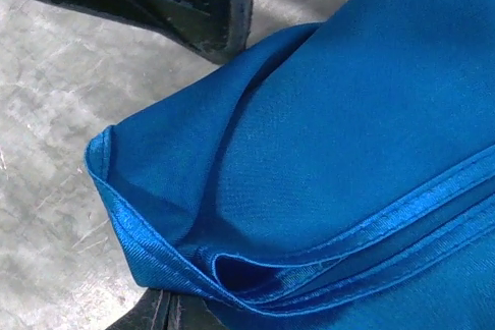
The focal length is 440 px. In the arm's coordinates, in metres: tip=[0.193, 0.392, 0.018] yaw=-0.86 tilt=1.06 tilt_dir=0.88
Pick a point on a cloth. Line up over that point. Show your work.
Cloth: at (361, 190)
Going straight down, the gripper lands at: (182, 285)
Gap right in the image ≈ 0.060 m
Gap up in the image ≈ 0.029 m
Image right, in the arm's axes = (cos(yaw), sin(yaw)) = (cos(-0.86), sin(-0.86)) = (0.652, -0.758)
Image up, in the arm's axes = (-sin(yaw), cos(yaw)) = (0.758, 0.652)
Move = gap right * image right + gap up * image up = 0.060 * (0.652, -0.758) + 0.029 * (0.758, 0.652) = (0.061, -0.027) m
Target = tip + move = (0.193, 0.392) + (0.061, -0.027) = (0.254, 0.365) m
Distance to move = sqrt(0.061^2 + (-0.027)^2) = 0.067 m
Lined up already (within 0.02 m)? 0.067 >= 0.02, so no
